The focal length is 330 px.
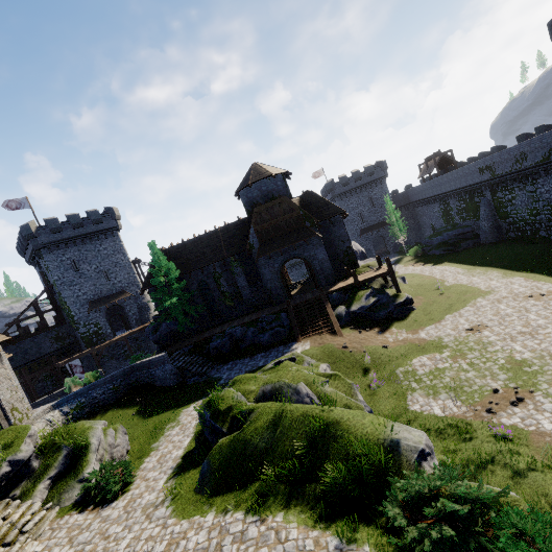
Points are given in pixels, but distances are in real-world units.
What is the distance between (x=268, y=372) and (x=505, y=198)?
119 feet

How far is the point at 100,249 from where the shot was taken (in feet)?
152

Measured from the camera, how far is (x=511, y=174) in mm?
36286

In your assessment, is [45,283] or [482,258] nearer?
[482,258]

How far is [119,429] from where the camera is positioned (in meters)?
17.1

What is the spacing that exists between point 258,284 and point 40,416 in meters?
20.2

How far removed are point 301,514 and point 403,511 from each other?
2.54 meters

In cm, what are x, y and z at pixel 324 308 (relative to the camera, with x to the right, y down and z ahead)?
(387, 262, 2688)

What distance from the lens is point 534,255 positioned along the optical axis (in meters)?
30.8

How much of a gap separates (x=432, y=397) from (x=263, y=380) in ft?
27.6

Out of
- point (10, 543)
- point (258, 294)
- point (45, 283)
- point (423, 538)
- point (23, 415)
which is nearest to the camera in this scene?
point (423, 538)

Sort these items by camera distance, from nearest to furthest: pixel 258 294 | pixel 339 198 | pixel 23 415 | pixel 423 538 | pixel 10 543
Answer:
pixel 423 538 < pixel 10 543 < pixel 23 415 < pixel 258 294 < pixel 339 198

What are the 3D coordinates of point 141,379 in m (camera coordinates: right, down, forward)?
(-10.50, 8.07, 25.90)

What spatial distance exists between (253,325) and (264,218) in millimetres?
9691

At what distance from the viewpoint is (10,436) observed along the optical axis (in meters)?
14.2

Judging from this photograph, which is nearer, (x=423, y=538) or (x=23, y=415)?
(x=423, y=538)

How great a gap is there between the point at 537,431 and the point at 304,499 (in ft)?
29.1

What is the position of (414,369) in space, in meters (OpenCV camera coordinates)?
(7.81, 5.29, 18.66)

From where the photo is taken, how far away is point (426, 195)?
5798cm

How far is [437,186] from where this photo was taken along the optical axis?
173 ft

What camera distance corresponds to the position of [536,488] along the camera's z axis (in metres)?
9.16

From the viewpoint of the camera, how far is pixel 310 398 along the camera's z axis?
14817 millimetres

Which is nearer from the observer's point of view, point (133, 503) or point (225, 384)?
point (133, 503)
